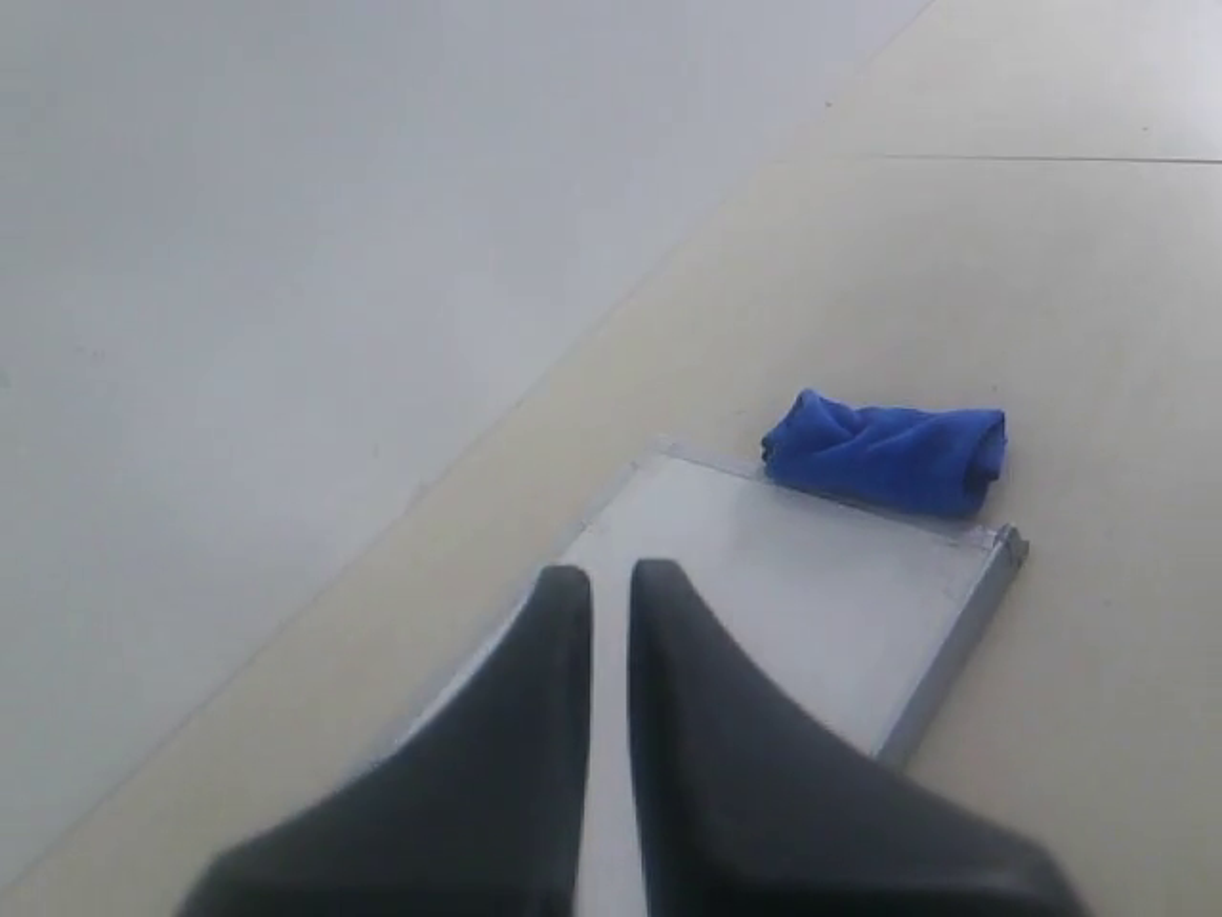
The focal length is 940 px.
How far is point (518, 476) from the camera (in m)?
0.791
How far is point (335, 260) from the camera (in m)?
0.686
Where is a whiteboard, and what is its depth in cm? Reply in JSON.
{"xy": [800, 595], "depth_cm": 59.4}
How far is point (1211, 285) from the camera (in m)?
0.675
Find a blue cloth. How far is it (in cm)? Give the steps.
Location: (883, 451)
Endpoints: (762, 443), (1001, 467)
Apparent span = √((1001 − 762)² + (467 − 443)²) = 240 px
True span ≈ 15.7 cm
Depth = focal length × true span ÷ apparent span = 940 × 15.7 ÷ 240 = 61.5 cm
